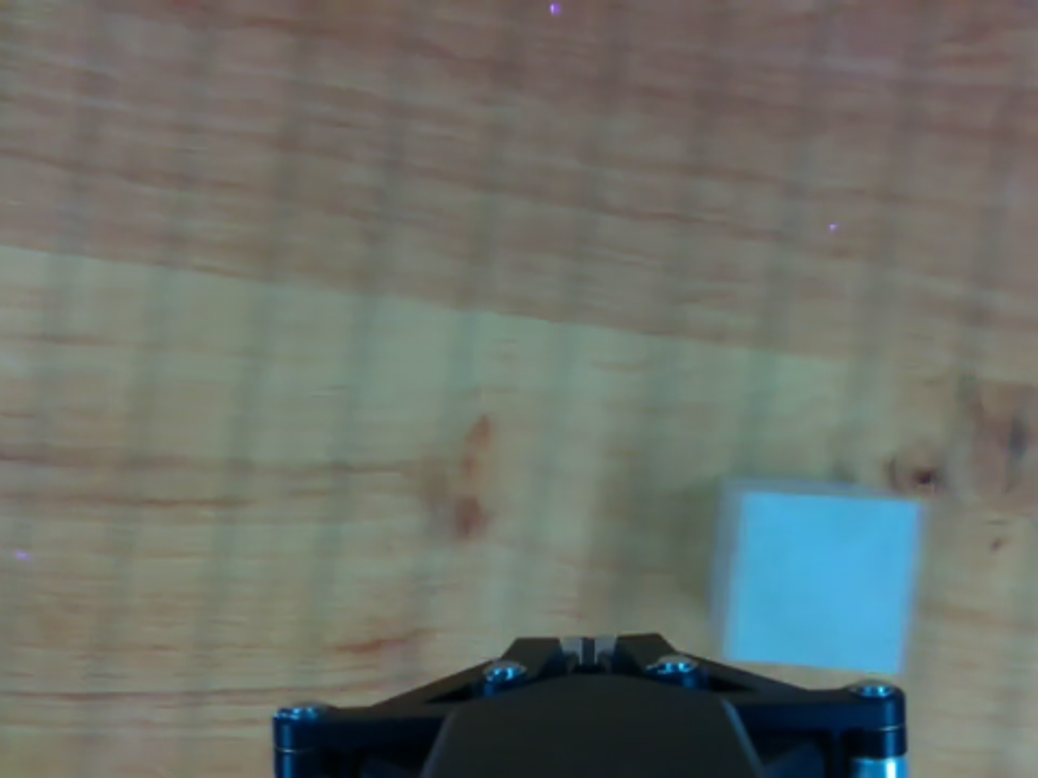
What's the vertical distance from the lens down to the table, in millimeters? The camera is at 393 mm.
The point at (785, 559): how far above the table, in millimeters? It's 61 mm up.
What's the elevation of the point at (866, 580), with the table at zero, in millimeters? Its height is 61 mm.
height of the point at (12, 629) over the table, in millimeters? Its height is 0 mm.
